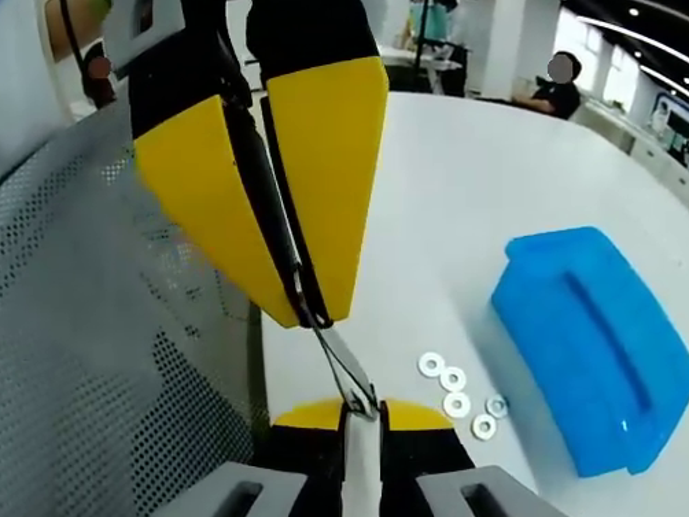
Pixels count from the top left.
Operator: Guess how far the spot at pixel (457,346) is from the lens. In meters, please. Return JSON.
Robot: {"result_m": 0.170}
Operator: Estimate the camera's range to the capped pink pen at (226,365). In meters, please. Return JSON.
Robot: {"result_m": null}
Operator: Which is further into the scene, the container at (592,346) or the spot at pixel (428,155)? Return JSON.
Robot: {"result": "spot at pixel (428,155)"}
